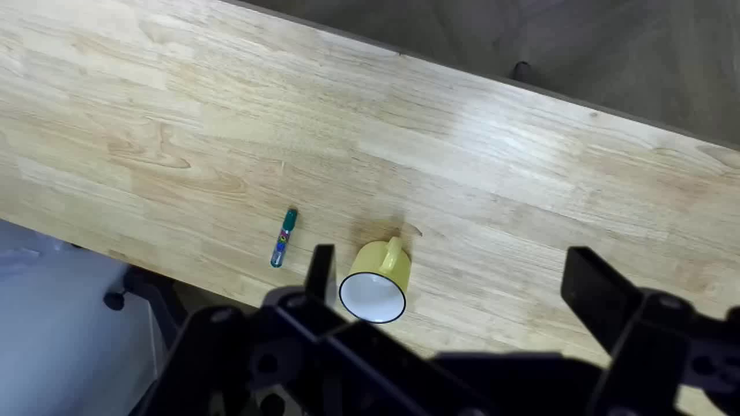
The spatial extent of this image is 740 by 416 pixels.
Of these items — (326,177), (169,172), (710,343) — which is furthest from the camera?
(169,172)

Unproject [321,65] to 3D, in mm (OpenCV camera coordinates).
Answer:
(-63, -180, 527)

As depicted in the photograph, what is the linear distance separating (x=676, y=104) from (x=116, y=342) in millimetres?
2152

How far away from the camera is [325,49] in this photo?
516 mm

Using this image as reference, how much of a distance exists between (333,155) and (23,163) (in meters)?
0.578

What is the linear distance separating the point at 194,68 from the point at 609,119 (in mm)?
523

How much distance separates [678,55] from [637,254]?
93.6cm

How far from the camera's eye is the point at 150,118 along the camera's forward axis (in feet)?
2.065

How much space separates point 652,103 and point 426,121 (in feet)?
3.475

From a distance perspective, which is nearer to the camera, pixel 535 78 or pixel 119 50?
pixel 119 50

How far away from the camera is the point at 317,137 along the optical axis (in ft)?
1.905

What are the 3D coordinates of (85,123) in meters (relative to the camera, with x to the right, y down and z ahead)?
(-0.448, -0.136, 0.664)

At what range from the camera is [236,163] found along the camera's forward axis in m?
0.634

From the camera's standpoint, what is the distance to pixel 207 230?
72.0cm

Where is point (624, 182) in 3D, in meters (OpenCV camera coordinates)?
(0.305, -0.033, 0.512)

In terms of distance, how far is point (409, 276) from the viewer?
66.7cm

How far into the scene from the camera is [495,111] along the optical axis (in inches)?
19.91

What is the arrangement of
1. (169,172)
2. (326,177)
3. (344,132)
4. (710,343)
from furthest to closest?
(169,172) > (326,177) > (344,132) > (710,343)

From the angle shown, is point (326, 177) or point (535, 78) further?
point (535, 78)

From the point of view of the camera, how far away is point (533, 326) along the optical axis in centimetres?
66.2

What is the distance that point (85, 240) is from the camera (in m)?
0.815

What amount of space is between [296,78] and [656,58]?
1.136 meters

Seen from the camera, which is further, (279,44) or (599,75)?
(599,75)
